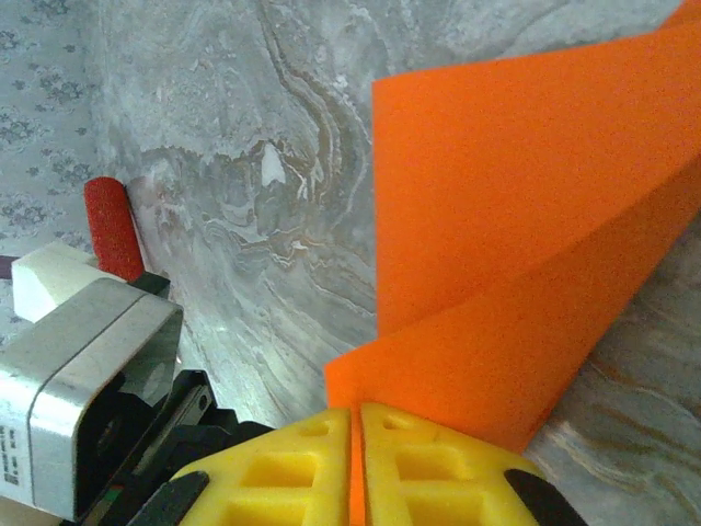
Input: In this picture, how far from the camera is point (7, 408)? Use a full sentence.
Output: The distance from the camera to point (7, 408) is 8.2 cm.
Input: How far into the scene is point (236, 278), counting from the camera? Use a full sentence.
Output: From the lens, point (236, 278) is about 23.2 cm away.
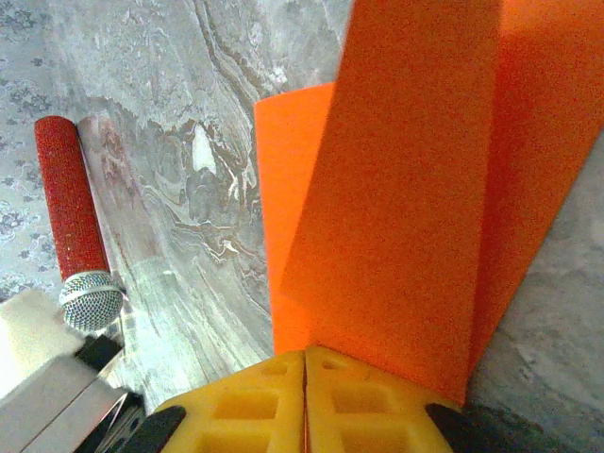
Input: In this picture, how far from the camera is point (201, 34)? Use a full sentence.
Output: The distance from the camera to point (201, 34) is 12.2 cm.
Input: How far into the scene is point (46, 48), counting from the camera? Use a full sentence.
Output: From the lens, point (46, 48) is about 52.3 cm away.
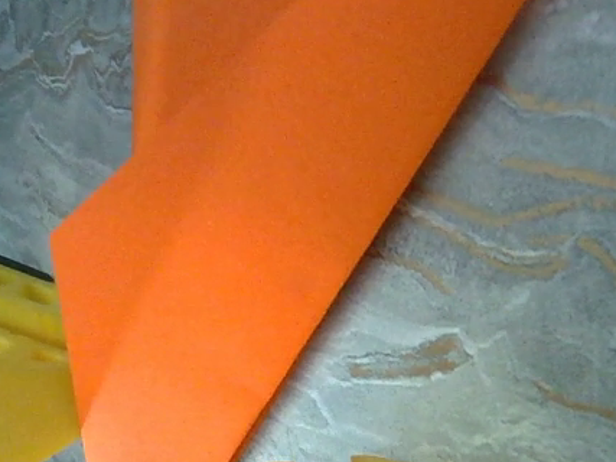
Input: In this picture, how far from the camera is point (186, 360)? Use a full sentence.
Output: The distance from the camera to point (186, 360) is 12.0 cm.
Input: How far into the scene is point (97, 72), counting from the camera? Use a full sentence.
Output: From the lens, point (97, 72) is about 14.4 cm away.
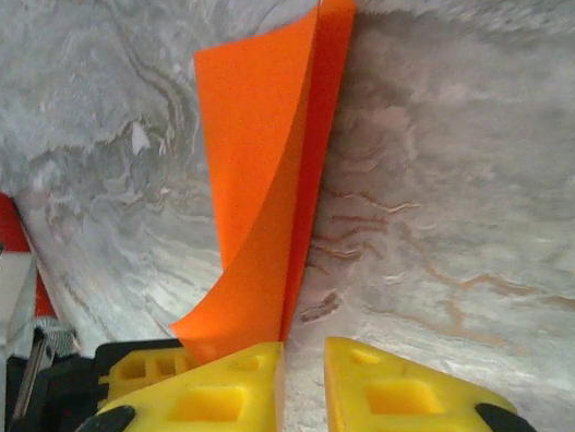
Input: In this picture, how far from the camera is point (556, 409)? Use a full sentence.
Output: The distance from the camera to point (556, 409) is 10.3 cm.
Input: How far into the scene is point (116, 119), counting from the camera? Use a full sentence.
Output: From the lens, point (116, 119) is about 25.9 cm away.
